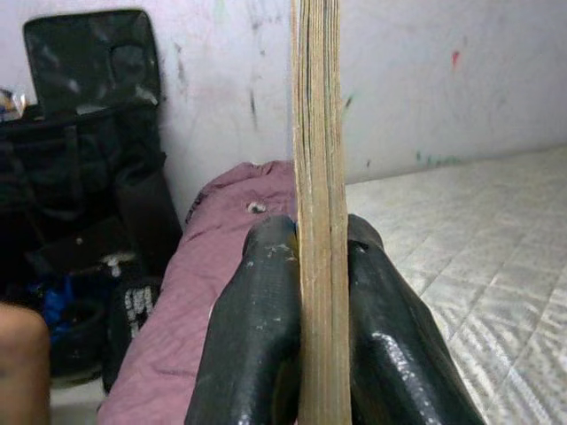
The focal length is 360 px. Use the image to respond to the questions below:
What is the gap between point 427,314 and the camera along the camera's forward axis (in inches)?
2.48

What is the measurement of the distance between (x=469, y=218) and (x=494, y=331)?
423mm

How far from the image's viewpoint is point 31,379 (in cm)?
79.9

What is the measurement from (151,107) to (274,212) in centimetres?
51.6

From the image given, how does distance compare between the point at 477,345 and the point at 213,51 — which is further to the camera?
the point at 213,51

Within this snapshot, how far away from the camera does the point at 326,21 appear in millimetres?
76

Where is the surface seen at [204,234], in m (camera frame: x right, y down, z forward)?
(-0.240, 0.070, 1.058)

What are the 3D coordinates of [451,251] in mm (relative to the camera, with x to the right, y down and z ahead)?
(382, 96, 825)

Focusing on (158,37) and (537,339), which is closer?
(537,339)

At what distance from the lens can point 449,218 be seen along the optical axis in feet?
3.18

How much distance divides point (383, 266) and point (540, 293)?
745 mm

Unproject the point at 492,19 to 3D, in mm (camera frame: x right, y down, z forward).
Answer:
(676, -626, 1172)

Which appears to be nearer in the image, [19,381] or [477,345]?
[477,345]

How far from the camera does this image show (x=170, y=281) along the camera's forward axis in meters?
0.91

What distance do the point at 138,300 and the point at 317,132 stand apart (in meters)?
1.16

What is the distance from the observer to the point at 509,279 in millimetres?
700

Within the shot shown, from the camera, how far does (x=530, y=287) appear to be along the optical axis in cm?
66.8

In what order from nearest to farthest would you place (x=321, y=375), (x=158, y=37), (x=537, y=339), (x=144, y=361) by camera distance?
1. (x=321, y=375)
2. (x=537, y=339)
3. (x=144, y=361)
4. (x=158, y=37)

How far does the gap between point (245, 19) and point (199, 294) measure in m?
0.90

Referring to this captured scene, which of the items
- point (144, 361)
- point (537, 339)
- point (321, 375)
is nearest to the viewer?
point (321, 375)

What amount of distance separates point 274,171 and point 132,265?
22.19 inches

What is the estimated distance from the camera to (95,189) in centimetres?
97.5

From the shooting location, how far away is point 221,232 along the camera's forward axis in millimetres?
1049
